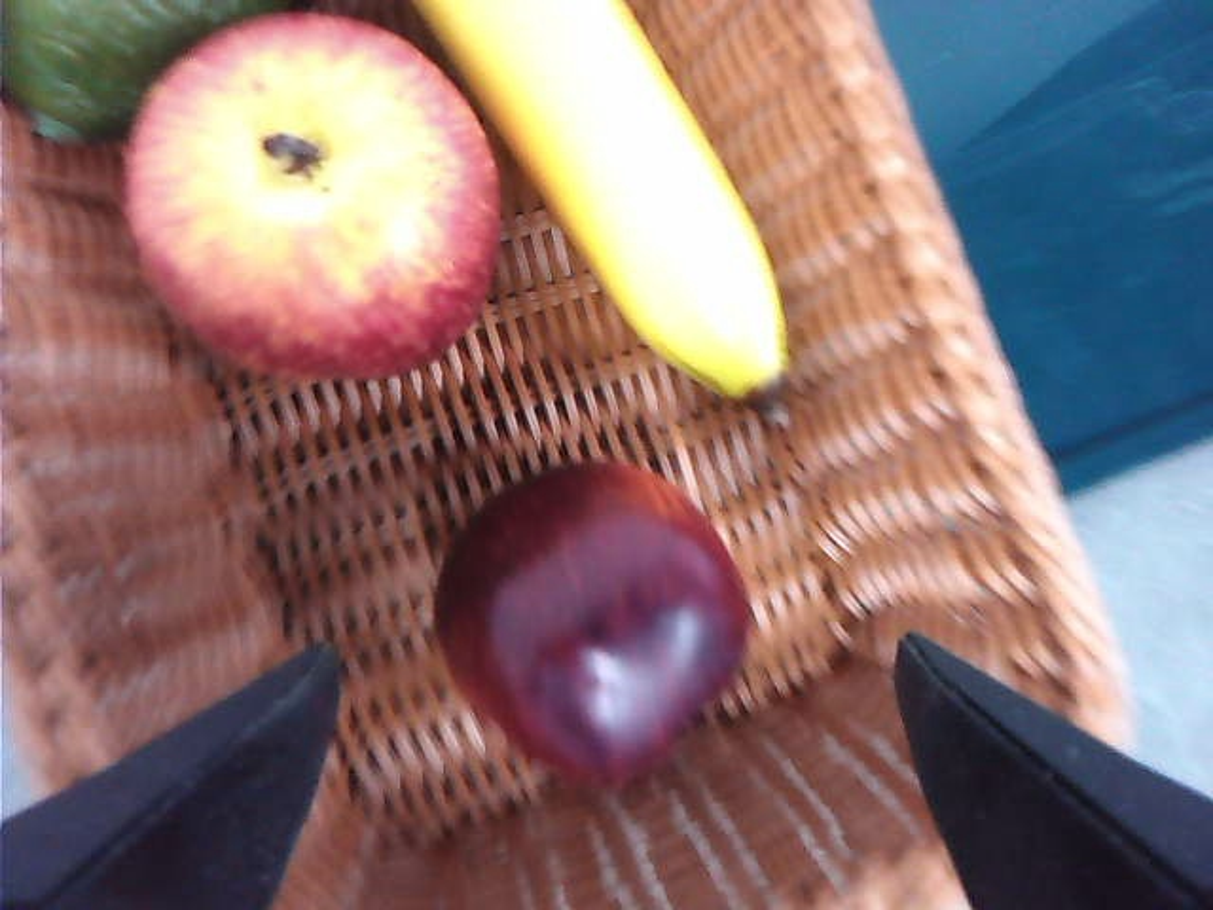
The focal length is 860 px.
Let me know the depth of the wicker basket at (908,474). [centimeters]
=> 19.2 centimeters
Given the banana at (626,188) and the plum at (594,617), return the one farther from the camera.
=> the banana
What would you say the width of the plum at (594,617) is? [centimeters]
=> 6.0 centimeters
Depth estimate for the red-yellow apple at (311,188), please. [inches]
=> 5.9 inches
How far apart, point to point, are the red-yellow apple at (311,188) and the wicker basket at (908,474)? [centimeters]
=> 13.5 centimeters
